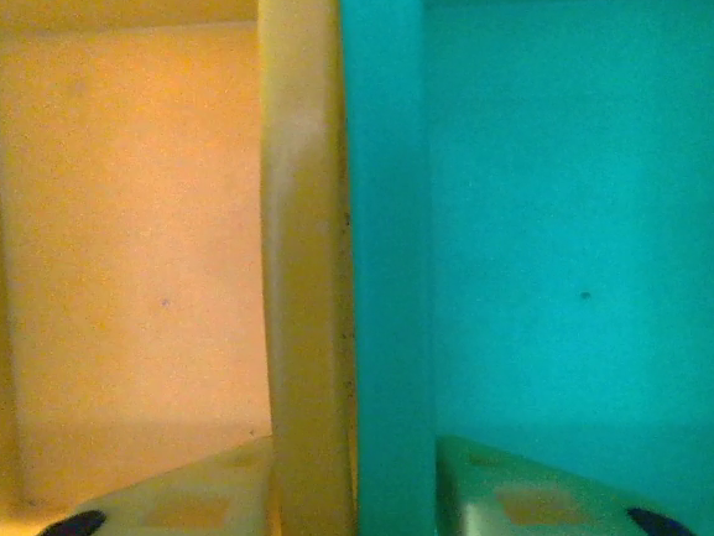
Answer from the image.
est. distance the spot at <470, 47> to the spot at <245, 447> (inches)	4
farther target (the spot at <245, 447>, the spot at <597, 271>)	spot at <597, 271>
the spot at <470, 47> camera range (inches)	5
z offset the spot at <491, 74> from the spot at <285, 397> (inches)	3
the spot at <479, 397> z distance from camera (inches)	5
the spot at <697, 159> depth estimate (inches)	5
